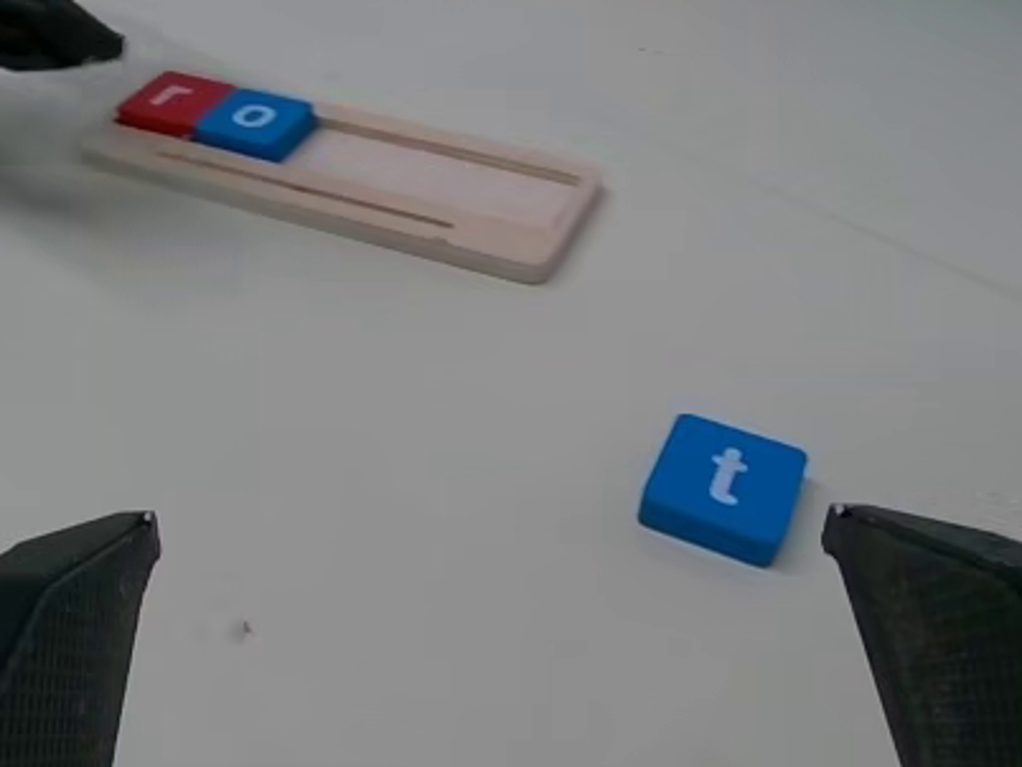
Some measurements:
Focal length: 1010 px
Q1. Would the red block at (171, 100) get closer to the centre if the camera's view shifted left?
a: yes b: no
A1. a

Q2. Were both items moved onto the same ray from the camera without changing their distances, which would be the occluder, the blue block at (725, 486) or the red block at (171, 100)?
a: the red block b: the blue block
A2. b

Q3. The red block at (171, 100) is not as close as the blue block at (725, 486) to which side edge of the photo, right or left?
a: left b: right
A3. b

